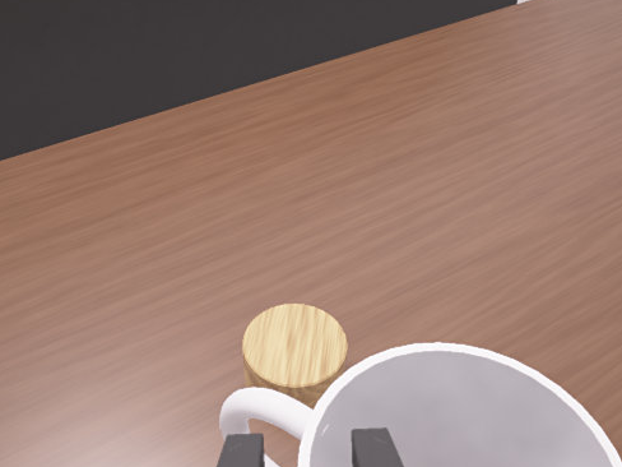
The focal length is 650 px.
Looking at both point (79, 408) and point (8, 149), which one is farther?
point (8, 149)

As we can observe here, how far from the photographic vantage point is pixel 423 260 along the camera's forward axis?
0.359m

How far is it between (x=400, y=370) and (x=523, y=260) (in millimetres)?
179

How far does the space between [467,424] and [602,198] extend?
0.235 m

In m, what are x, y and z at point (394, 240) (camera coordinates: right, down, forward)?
(0.048, 0.004, 0.370)

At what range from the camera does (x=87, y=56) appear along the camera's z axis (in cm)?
60.4

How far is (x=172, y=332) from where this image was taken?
315 mm

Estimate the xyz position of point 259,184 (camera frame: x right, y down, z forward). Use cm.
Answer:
(-3.2, -3.0, 40.3)

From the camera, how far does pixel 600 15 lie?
60.6cm

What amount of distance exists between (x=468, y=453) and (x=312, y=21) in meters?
0.589

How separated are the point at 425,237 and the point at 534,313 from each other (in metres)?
0.074

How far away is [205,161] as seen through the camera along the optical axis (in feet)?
1.371

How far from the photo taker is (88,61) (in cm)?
60.7

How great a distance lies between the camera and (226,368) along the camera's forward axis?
0.300 metres

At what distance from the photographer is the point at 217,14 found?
658 mm
